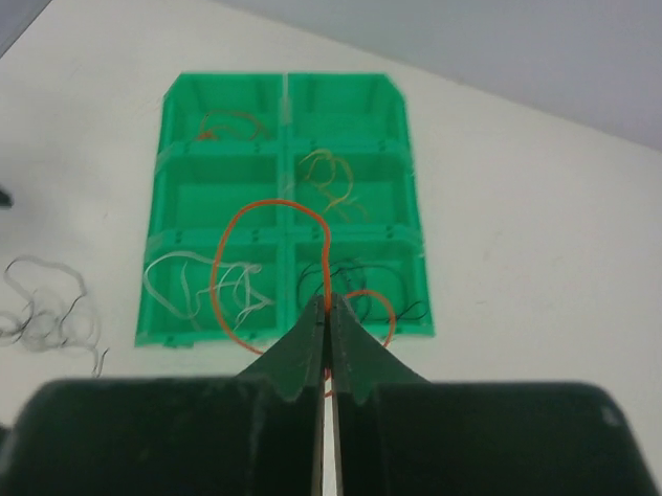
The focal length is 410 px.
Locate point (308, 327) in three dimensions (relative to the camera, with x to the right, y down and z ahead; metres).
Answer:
(-0.006, 0.021, 0.109)

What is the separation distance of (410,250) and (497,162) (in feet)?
0.767

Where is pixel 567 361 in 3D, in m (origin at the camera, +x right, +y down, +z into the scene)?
(0.308, 0.148, 0.525)

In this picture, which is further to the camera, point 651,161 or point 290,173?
point 651,161

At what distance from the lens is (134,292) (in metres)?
0.524

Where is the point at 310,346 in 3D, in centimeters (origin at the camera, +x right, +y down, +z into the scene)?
(-0.5, 2.3, 9.4)

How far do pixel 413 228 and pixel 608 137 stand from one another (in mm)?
399

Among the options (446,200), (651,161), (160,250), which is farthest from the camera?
(651,161)

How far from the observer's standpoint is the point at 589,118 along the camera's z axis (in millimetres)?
655

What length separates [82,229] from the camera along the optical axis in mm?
550

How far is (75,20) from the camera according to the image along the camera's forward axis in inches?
26.71

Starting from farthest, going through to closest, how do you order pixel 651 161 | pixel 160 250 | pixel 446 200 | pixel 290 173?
pixel 651 161, pixel 446 200, pixel 290 173, pixel 160 250

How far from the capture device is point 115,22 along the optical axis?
2.235 feet

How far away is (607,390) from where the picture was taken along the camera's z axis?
1.690 ft

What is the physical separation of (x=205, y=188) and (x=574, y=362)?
21.61 inches

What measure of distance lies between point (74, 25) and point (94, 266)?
43.1cm

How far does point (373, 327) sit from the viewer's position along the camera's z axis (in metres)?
0.452

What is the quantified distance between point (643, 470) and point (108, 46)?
81.7cm

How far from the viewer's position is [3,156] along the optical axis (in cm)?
58.3

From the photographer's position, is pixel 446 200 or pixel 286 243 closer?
pixel 286 243

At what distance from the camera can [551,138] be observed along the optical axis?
0.651m

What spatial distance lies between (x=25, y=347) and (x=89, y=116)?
34.2cm

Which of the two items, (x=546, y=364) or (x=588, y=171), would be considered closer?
(x=546, y=364)
